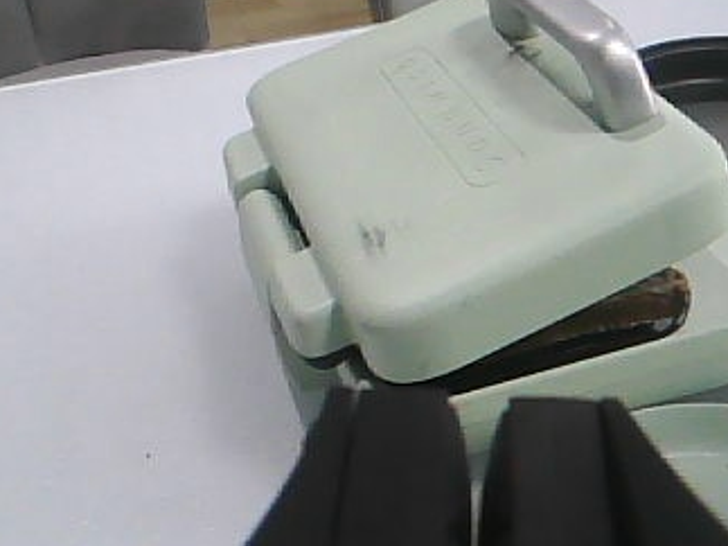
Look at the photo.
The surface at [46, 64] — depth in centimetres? 174.2 cm
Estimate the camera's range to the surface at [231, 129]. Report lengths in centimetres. 78.8 cm
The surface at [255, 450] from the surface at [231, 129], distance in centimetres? 34.0 cm
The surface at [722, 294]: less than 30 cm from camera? no
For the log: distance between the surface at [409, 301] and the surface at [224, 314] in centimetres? 20.4 cm
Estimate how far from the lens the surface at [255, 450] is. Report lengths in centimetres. 50.2 cm
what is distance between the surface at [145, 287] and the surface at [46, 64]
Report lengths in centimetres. 122.0 cm
